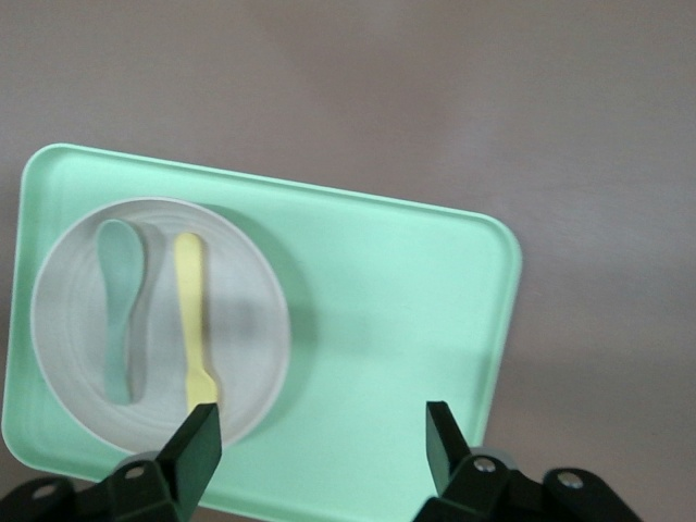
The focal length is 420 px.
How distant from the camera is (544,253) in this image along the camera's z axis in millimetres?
305

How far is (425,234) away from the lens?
1.010 ft

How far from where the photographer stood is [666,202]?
0.965 feet

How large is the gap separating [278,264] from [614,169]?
0.826 ft

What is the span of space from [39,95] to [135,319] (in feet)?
0.621

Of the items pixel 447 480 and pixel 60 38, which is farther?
pixel 60 38

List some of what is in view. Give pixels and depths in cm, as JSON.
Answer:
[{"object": "fork", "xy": [193, 315], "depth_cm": 32.2}, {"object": "plate", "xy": [65, 327], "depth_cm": 33.1}]

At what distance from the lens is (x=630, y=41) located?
28.6 centimetres

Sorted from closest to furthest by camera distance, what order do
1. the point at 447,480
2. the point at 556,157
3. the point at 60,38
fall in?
1. the point at 447,480
2. the point at 556,157
3. the point at 60,38

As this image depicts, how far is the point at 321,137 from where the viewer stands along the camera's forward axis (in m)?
0.310

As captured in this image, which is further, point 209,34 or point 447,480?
point 209,34

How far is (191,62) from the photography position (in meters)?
0.313

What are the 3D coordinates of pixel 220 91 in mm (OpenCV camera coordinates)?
(-98, -128, 313)

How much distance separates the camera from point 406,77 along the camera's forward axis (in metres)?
0.301

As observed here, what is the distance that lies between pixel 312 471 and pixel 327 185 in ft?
0.737

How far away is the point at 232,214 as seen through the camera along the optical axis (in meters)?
0.319

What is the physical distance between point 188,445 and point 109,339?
0.834 ft

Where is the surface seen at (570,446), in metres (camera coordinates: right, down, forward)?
(0.167, 0.139, 0.316)
